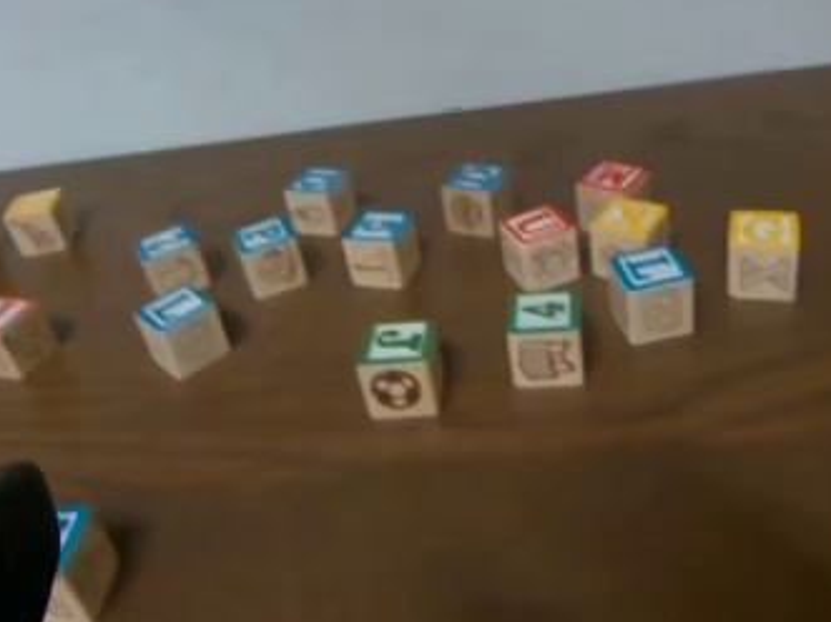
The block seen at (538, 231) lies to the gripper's right.
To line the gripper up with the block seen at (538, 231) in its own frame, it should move 2 in right and 4 in down.
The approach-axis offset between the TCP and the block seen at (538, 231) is 12 in.
